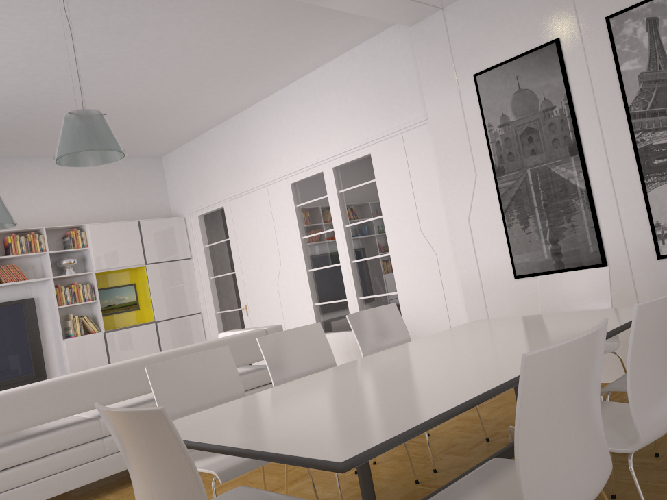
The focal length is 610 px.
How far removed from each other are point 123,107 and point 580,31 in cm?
487

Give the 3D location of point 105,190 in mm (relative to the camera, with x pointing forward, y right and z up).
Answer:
(8837, -3312, 871)

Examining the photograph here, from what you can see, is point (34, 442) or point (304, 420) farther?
point (34, 442)

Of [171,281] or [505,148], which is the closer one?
[505,148]

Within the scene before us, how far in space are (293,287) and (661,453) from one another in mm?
4950

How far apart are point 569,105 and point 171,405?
3583 millimetres

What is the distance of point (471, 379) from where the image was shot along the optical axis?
7.31 ft

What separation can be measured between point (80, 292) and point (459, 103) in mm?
5558

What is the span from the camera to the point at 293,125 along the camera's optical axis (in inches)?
283

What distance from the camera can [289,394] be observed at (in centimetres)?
263

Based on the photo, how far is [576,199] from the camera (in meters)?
4.63

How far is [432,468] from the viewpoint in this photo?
3502 mm

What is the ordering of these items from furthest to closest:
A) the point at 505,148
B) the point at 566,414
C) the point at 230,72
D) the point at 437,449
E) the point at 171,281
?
the point at 171,281 > the point at 230,72 > the point at 505,148 > the point at 437,449 > the point at 566,414

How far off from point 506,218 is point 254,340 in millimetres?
2355

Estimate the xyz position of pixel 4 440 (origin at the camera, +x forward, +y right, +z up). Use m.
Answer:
(4.05, -2.17, -1.25)

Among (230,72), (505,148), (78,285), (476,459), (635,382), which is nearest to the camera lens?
(635,382)

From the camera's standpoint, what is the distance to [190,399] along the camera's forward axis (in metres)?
3.01

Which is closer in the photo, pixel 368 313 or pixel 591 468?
pixel 591 468

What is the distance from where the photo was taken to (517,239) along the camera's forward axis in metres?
5.03

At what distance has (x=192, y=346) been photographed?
4.76m

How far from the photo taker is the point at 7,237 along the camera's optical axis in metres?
7.59

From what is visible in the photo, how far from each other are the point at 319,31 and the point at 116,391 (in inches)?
145

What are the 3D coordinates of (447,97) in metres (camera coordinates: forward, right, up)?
(5.39, 1.02, 1.36)
